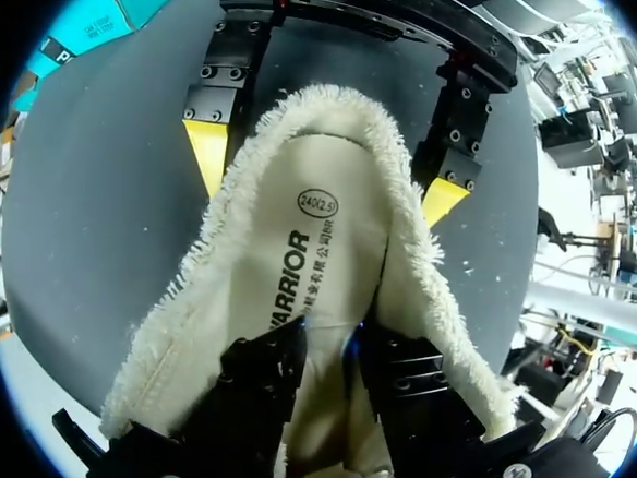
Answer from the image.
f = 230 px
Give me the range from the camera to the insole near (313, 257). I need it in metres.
0.097
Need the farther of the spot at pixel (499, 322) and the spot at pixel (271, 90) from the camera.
spot at pixel (499, 322)
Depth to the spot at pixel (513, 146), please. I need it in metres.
0.137
